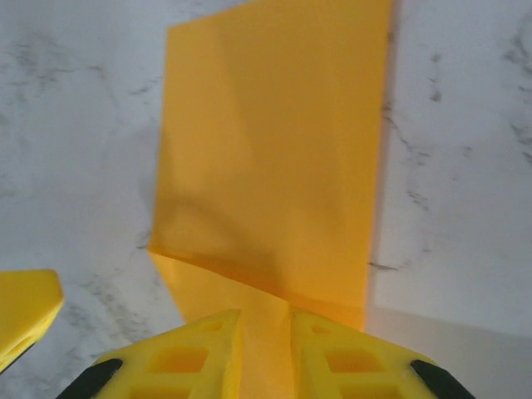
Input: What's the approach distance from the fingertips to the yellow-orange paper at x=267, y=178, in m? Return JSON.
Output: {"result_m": 0.039}
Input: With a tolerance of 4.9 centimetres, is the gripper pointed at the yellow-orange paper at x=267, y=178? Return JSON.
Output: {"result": true}
